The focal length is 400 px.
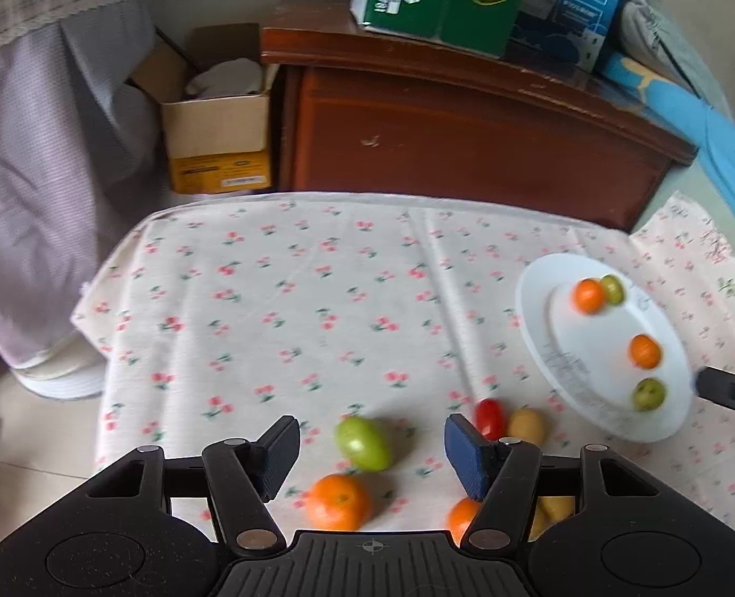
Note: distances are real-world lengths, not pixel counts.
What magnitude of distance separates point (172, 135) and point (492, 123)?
1.143 ft

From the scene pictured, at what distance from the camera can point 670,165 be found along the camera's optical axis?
0.391 metres

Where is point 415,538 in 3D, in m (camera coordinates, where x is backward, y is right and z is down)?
(-0.058, 0.008, 0.040)

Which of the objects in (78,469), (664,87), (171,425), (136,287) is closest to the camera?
(171,425)

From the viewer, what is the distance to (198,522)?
17.1cm

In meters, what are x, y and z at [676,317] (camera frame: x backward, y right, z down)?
(-0.369, 0.368, 0.016)

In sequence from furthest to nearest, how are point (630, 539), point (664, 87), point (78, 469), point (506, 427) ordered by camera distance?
point (78, 469) → point (664, 87) → point (506, 427) → point (630, 539)

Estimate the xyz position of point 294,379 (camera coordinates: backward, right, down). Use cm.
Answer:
(-24.5, -4.7, 5.1)

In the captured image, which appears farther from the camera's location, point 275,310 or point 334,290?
point 334,290

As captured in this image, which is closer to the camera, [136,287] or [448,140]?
[136,287]

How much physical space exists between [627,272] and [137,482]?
498 mm

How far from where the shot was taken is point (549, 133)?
1.111 ft

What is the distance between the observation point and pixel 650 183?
0.398 m

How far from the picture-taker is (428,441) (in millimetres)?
232

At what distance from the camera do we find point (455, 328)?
0.297m

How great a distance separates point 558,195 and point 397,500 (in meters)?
0.367

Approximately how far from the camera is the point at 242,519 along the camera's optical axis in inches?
2.48

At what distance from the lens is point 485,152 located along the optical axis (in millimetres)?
353

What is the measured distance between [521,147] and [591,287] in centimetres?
15.0

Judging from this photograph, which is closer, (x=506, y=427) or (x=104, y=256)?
(x=506, y=427)

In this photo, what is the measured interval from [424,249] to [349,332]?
0.118m

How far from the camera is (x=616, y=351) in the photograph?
1.001ft

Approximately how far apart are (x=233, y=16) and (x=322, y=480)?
2.310 ft
